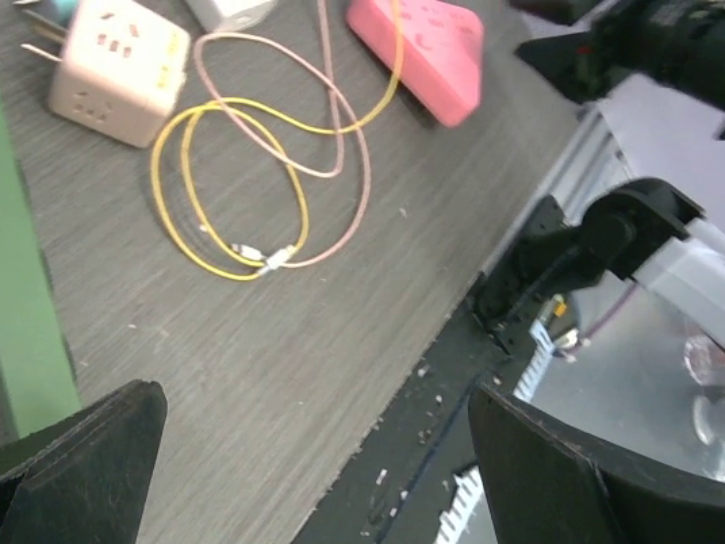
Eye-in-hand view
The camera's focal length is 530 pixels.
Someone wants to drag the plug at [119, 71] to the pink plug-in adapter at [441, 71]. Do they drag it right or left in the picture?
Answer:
Right
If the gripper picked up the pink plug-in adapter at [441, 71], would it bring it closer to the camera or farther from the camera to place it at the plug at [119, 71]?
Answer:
Closer
